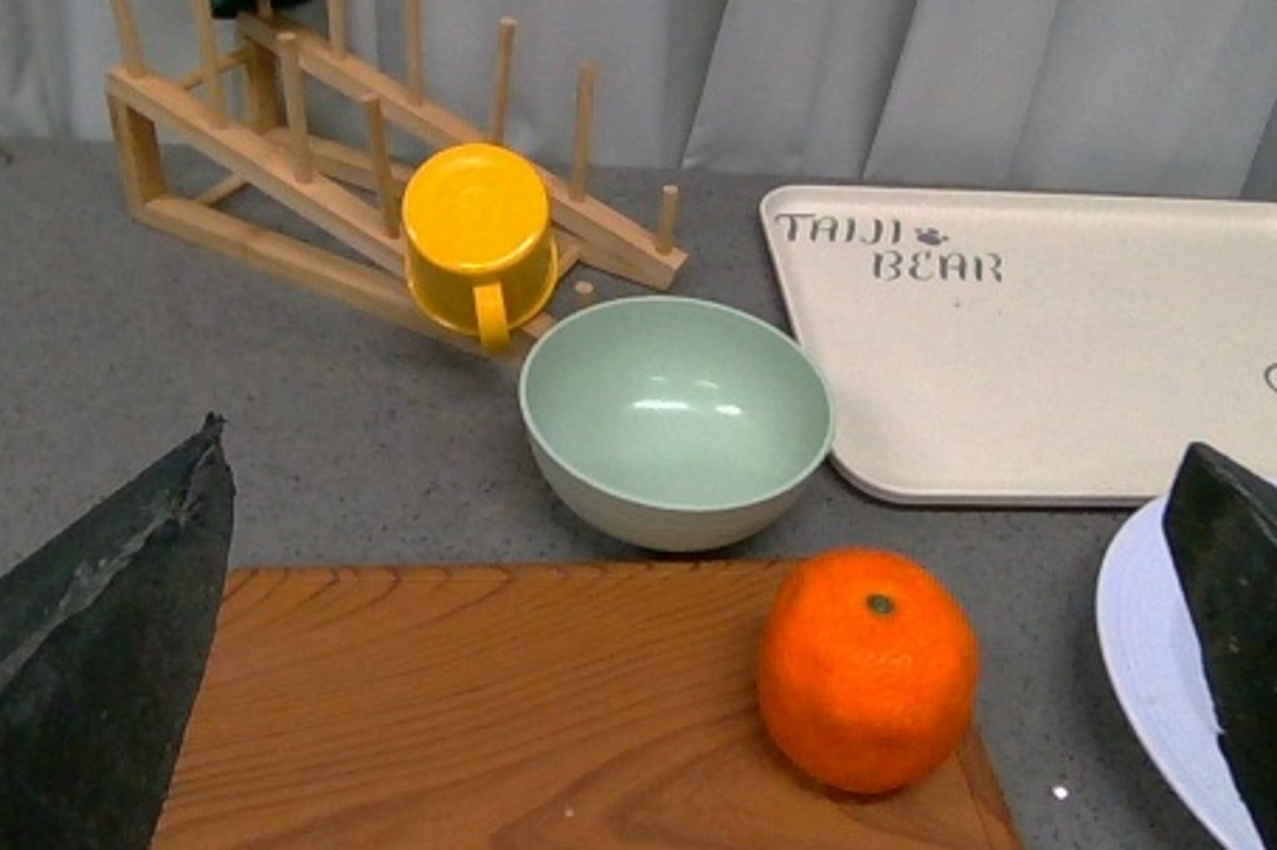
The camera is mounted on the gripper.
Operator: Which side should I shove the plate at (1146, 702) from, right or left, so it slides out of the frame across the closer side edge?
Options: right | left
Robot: left
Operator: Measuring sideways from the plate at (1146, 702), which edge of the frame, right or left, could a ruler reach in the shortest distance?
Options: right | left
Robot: right
